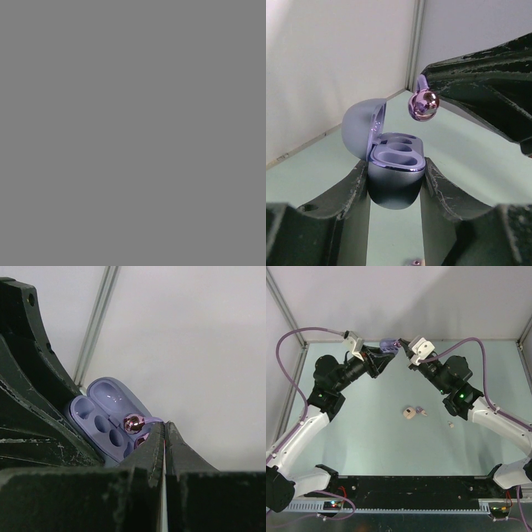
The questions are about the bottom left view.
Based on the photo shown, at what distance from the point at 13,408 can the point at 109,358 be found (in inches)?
27.45

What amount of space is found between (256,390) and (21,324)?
504 millimetres

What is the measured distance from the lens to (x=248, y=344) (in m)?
0.511

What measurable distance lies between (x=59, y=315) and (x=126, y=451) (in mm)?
665

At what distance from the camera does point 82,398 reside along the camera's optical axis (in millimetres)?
161

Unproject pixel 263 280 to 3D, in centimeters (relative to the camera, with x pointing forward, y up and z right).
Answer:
(47.1, 25.2, 27.8)

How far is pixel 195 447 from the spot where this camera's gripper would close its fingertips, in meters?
0.535

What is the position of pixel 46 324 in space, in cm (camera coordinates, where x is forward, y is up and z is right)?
(72.5, 21.5, -24.6)

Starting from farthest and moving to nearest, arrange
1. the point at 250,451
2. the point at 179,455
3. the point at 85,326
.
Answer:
the point at 85,326 > the point at 250,451 > the point at 179,455

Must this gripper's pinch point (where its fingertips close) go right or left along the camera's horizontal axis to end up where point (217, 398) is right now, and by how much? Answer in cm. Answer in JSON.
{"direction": "right", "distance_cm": 19.2}

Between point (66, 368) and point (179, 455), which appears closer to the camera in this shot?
point (179, 455)

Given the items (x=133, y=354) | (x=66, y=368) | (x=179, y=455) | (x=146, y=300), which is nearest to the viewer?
(x=179, y=455)

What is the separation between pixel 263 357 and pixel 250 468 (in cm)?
26.8

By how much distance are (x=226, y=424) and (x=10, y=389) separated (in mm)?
542

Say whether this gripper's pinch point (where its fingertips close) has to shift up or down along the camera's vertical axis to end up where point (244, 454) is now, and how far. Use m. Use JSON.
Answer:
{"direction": "down", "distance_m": 0.120}

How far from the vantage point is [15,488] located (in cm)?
3.6

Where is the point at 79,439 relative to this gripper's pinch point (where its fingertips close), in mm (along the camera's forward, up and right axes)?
(2, -7, -52)

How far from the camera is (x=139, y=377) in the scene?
0.741m

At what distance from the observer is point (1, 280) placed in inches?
5.58

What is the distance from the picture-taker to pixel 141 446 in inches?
3.96

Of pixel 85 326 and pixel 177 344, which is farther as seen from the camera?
pixel 85 326

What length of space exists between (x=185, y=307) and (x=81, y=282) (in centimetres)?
31.4

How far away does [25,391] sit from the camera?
0.435ft

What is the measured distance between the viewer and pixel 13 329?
148 mm

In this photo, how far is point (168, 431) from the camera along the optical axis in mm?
122

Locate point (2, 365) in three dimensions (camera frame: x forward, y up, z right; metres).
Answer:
(0.122, 0.016, -0.062)

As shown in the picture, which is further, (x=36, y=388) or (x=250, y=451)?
(x=250, y=451)
